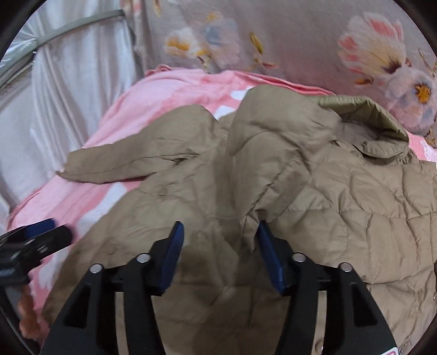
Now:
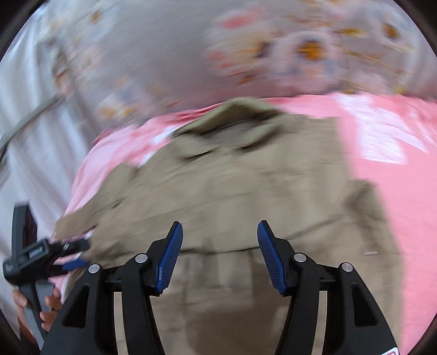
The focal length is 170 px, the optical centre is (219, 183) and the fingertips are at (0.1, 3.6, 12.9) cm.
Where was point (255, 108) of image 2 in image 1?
[392, 124]
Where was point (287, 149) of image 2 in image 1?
[407, 181]
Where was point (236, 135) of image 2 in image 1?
[357, 136]
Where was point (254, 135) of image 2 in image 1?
[386, 150]
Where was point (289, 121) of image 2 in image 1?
[406, 151]
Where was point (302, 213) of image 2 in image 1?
[419, 255]
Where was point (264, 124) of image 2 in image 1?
[393, 144]
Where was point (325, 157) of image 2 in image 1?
[434, 206]
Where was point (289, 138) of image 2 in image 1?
[405, 168]
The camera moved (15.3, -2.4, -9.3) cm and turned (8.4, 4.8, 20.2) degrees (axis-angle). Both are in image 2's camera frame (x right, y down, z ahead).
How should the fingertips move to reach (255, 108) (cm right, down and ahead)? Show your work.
Same point in image 1: (392, 124)
Lens distortion: too large to triangulate
Estimated depth ≈ 28.9 cm
Right of the camera ≈ 6.7 cm
Down from the camera ≈ -13.9 cm
Offset = (right, down, depth) - fingertips = (6.7, -13.9, 28.9) - (0.1, 3.6, 12.9) = (6.6, -17.5, 16.0) cm
Between the fingers? no
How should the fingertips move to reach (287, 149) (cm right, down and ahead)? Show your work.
Same point in image 1: (407, 181)
Lens distortion: too large to triangulate
Estimated depth ≈ 25.9 cm
Right of the camera ≈ 11.1 cm
Down from the camera ≈ -5.5 cm
Offset = (right, down, depth) - fingertips = (11.1, -5.5, 25.9) - (0.1, 3.6, 12.9) = (11.0, -9.1, 13.0) cm
Between the fingers? no
